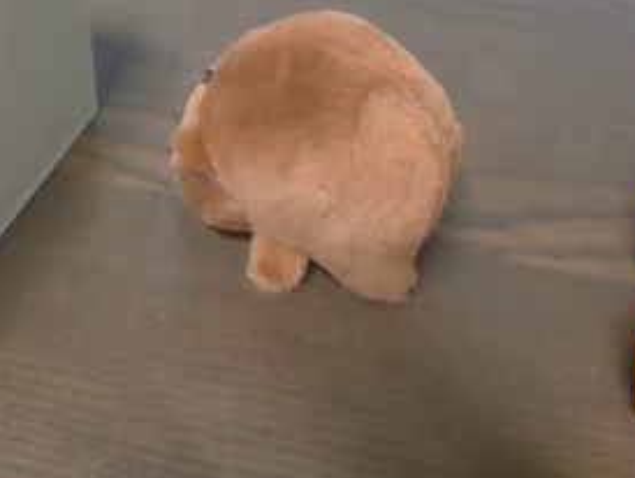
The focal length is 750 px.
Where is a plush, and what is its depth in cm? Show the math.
Pixel: (320, 131)
Edges: (265, 288), (364, 22)
Apparent span = √((364 - 265)² + (288 - 22)²) = 284 px
True span ≈ 10.1 cm
Distance from the camera = focal length × true span / apparent span = 750 × 10.1 / 284 = 26.7 cm
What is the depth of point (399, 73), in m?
0.246
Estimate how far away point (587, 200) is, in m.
0.338
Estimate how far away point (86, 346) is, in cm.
27.0
